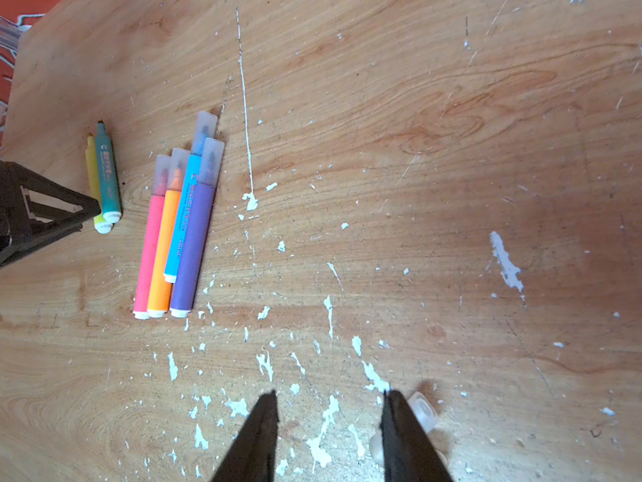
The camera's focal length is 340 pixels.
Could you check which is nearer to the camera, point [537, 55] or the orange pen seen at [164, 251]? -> point [537, 55]
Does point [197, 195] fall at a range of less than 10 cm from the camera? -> No.
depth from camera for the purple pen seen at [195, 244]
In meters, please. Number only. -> 0.276
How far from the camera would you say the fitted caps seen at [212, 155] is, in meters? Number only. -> 0.278
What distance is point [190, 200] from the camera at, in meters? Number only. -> 0.279
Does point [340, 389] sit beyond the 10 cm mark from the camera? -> Yes.
